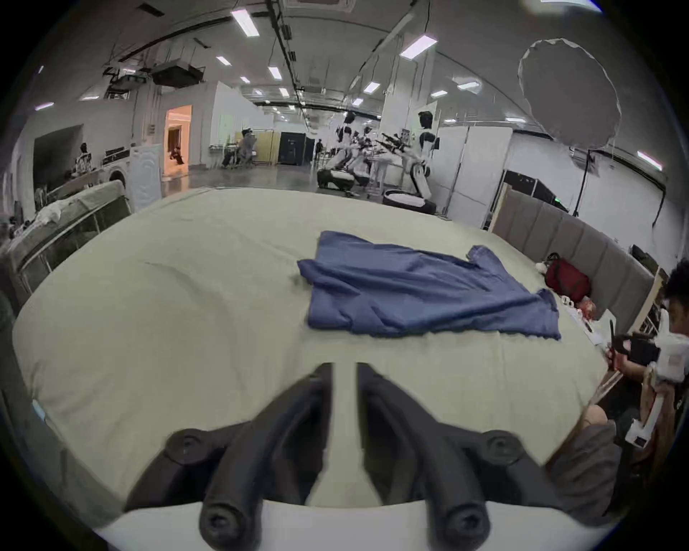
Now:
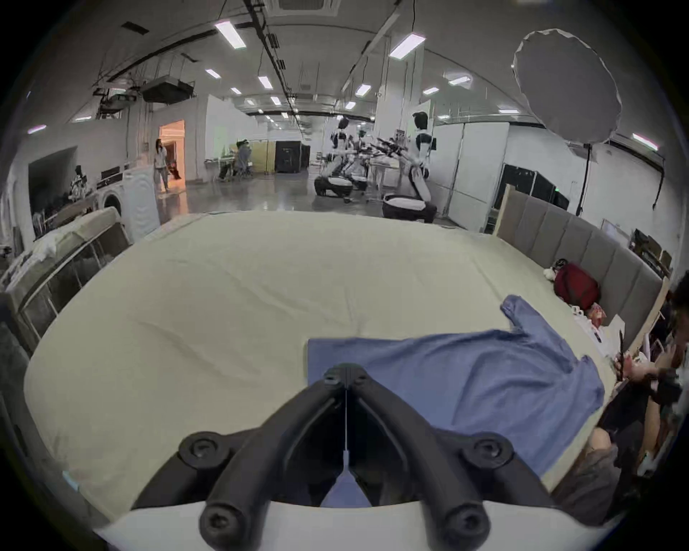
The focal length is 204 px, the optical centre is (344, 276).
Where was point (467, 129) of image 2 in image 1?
[470, 132]
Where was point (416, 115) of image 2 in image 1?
[421, 114]
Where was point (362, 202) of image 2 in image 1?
[363, 197]
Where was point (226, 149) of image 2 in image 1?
[231, 136]
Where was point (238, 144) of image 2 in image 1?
[243, 132]
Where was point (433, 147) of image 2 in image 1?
[436, 147]
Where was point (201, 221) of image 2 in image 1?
[207, 193]
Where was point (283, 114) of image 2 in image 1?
[290, 106]
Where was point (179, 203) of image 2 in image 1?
[180, 187]
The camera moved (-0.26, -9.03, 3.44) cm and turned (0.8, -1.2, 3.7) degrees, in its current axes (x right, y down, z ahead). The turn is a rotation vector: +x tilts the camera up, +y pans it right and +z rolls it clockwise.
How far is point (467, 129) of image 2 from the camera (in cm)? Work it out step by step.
In image 1: (470, 132)
Lens distortion: too large to triangulate
Depth by eye ~ 232.9 cm
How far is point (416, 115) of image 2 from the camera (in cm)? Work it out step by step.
In image 1: (421, 114)
Lens distortion: too large to triangulate
Depth by eye ~ 192.8 cm
